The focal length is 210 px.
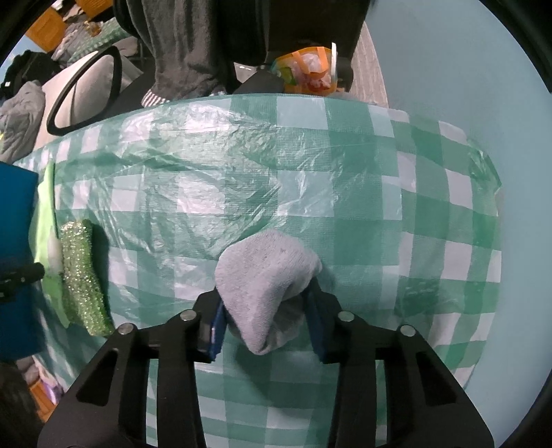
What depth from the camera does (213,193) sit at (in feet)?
0.450

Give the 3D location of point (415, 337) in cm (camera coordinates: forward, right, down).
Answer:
(5.9, 5.8, 4.4)

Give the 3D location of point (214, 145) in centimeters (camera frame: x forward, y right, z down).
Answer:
(14.0, -3.7, -5.5)

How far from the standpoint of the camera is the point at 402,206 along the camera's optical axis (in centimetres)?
12.4

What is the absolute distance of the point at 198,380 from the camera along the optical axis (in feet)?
0.415

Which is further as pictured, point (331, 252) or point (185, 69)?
point (185, 69)

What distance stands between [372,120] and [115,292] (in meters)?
0.245

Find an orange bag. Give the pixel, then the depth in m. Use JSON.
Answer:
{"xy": [311, 72], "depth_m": 0.524}

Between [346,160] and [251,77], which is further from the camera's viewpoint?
[251,77]

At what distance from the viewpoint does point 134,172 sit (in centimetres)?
14.5

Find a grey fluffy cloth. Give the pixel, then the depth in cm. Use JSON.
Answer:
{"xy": [266, 276], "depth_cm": 9.0}

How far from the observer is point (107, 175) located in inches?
5.81

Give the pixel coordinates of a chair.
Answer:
(86,90)

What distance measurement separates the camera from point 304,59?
1.687 ft

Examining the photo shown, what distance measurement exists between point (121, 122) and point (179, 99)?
28.8 centimetres

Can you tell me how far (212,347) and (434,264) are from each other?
0.499 ft

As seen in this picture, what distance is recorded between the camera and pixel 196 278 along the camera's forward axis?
13.3 cm

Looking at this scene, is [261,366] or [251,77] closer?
[261,366]

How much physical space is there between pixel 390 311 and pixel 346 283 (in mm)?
41

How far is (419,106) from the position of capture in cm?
27.9
